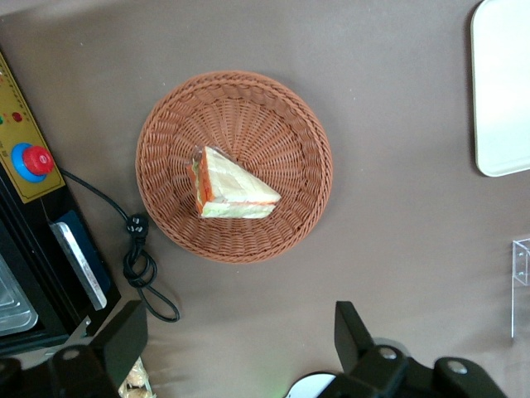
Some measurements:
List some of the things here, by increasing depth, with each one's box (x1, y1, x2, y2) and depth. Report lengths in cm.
wrapped sandwich: [188, 146, 281, 218]; 42.6 cm
white tray: [471, 0, 530, 177]; 45.9 cm
brown wicker basket: [136, 71, 332, 264]; 49.3 cm

